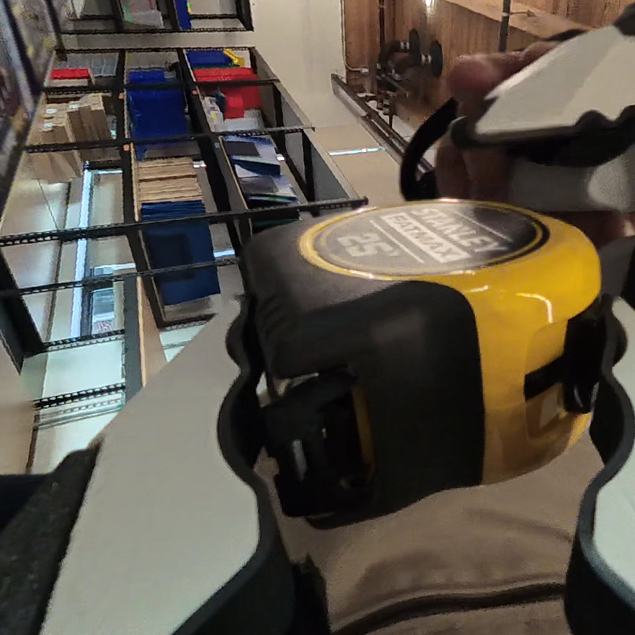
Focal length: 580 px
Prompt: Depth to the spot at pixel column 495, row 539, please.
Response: It's about 22.4 cm away.

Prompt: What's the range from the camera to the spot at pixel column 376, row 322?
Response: It's about 10.1 cm away.

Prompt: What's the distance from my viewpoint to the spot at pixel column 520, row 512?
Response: That's 23.2 cm.

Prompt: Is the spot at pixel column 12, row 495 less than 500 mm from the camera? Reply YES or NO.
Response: YES

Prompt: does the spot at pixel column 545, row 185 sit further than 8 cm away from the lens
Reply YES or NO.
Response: YES

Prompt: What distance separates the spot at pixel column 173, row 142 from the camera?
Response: Maybe 419.7 cm.

